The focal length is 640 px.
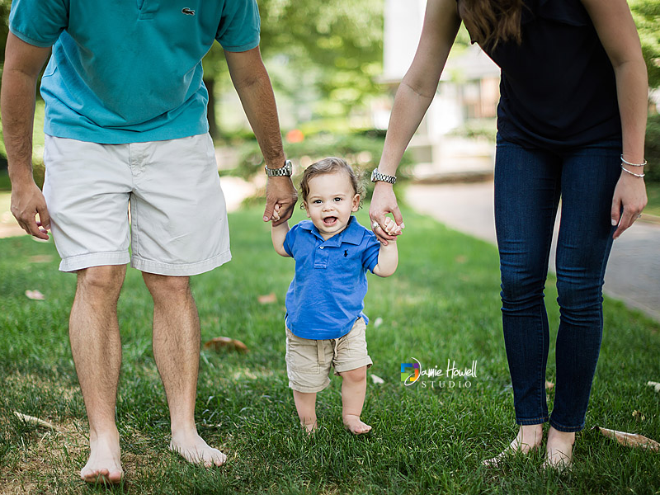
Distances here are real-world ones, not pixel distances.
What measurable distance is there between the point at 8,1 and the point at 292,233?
5740 mm

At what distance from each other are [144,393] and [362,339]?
1.10 meters

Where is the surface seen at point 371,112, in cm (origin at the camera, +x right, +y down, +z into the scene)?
(187, -607, 2905)

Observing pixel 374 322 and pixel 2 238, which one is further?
pixel 2 238

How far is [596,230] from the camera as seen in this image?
2122mm

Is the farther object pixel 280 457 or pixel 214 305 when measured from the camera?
pixel 214 305

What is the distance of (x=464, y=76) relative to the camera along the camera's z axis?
20717 mm

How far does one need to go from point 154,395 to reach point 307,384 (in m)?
0.83

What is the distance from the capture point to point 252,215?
10.2 metres

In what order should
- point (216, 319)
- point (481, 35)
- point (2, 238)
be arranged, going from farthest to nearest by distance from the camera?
1. point (2, 238)
2. point (216, 319)
3. point (481, 35)

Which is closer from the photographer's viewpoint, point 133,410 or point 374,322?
point 133,410

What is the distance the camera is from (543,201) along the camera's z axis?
2.26 metres

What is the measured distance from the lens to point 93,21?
2.10 meters

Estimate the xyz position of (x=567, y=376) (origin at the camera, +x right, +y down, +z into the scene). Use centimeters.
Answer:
(83, 45, 226)

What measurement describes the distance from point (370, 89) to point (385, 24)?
6.41 m

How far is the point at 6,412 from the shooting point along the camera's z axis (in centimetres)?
269

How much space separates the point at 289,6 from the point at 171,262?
54.7ft

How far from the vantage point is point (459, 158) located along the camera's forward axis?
69.0 ft

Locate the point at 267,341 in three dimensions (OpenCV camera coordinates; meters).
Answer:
(-0.37, 0.55, 3.81)

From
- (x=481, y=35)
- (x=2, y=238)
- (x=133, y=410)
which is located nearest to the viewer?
(x=481, y=35)

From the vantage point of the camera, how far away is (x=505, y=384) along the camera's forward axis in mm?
3120

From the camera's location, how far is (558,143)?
2.14 metres

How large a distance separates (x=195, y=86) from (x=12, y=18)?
67 cm
